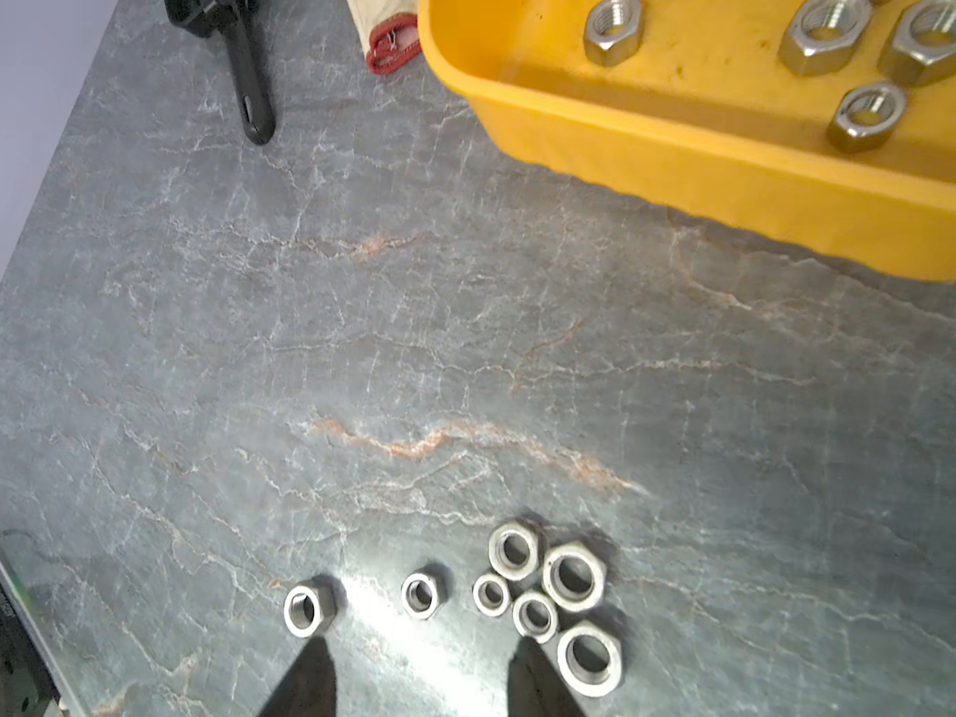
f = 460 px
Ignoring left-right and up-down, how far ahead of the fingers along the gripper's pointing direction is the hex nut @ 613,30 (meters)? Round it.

0.20

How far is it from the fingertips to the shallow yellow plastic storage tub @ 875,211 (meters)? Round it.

0.16

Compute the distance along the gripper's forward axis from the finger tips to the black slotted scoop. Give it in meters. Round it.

0.29

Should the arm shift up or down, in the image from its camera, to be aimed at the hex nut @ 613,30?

up

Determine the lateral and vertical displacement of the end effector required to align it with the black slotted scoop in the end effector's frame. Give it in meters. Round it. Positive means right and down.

-0.11, -0.11

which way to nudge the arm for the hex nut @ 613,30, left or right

right

